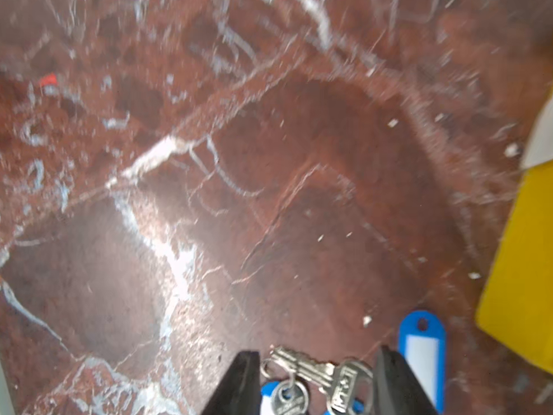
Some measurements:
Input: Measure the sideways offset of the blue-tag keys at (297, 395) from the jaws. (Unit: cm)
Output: left 1.0 centimeters
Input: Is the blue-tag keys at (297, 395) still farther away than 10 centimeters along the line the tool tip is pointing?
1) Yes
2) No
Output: 2) No
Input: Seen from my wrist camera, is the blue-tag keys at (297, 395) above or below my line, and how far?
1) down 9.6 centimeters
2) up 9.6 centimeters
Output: 1) down 9.6 centimeters
